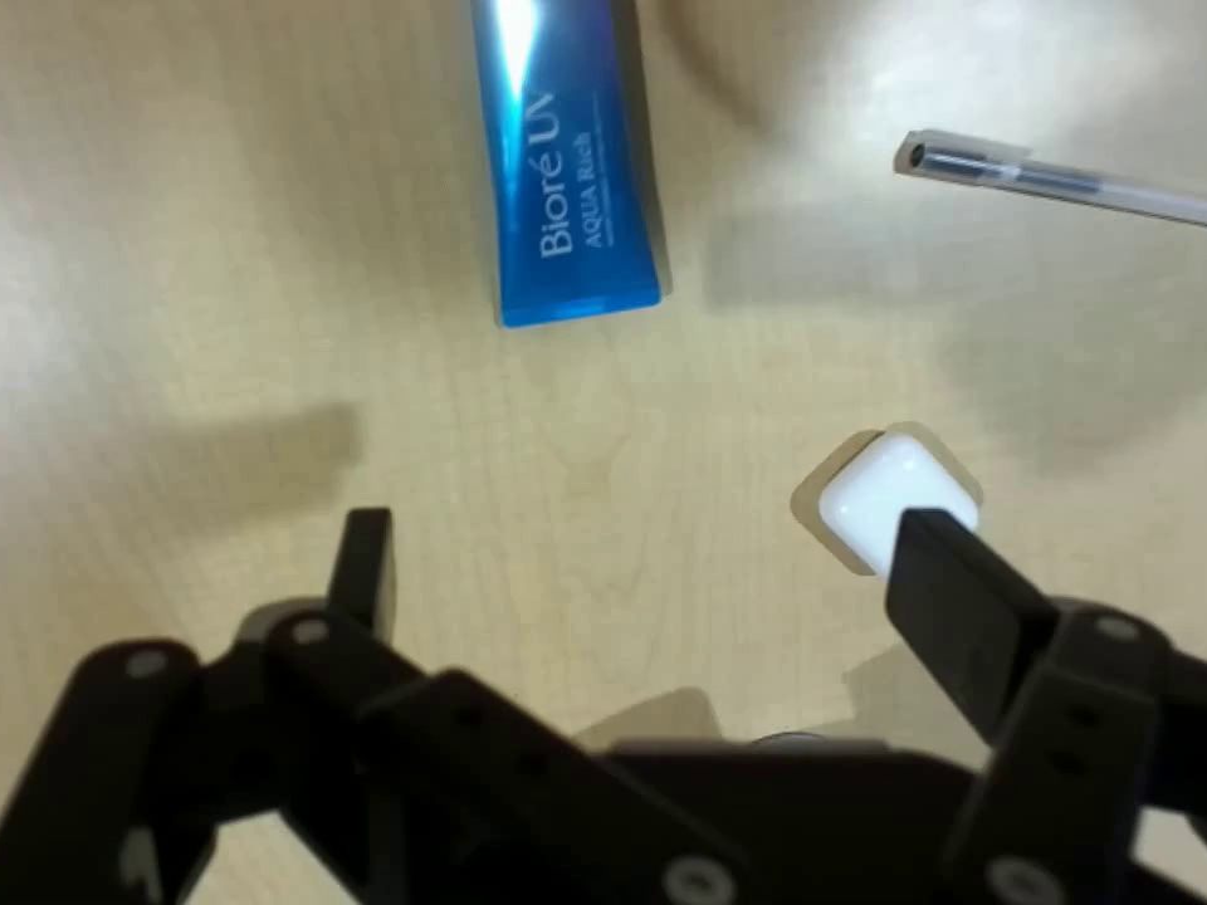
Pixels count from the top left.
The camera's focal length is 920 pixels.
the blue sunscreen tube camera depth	29 centimetres
